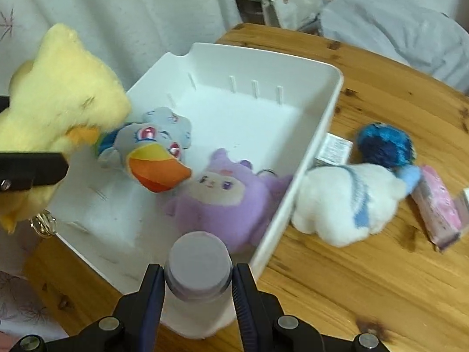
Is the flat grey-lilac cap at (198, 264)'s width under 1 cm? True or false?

False

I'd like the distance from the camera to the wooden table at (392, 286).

21.1 cm

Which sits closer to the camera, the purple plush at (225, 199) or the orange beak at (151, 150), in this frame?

The purple plush

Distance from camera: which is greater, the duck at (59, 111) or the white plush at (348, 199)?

The white plush

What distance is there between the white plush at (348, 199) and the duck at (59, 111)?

21.5 cm

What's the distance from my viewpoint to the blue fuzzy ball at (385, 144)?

24.2 cm

